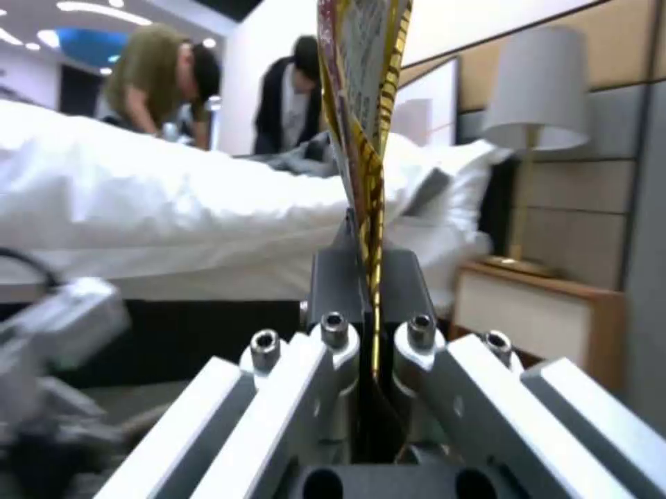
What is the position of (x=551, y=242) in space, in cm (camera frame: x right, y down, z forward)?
(75.6, -1.6, 116.6)

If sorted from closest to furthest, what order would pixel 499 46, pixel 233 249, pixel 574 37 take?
pixel 233 249
pixel 574 37
pixel 499 46

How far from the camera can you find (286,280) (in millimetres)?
778

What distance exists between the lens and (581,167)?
1109 mm

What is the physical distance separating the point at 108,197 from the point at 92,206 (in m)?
0.025

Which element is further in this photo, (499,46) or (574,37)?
(499,46)

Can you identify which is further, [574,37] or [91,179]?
[574,37]

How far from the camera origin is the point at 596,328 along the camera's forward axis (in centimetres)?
85.0

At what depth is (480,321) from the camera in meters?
1.043

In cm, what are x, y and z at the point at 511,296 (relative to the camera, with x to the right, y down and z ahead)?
(51.3, 10.5, 97.3)

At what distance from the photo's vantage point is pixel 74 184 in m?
0.523

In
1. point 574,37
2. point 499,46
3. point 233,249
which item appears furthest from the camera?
point 499,46

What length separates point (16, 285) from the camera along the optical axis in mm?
503

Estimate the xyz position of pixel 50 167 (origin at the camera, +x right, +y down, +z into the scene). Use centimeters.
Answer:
(-43.6, -9.4, 51.4)

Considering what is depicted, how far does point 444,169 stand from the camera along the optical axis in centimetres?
118.6

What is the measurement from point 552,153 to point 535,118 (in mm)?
262

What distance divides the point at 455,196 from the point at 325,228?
2.055 ft

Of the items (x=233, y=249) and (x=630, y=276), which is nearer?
(x=233, y=249)

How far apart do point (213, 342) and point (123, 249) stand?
235mm

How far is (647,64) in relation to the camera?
1.007m

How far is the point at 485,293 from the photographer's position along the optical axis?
1.033 m

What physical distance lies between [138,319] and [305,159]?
0.469 meters

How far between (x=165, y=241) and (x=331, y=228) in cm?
36.0
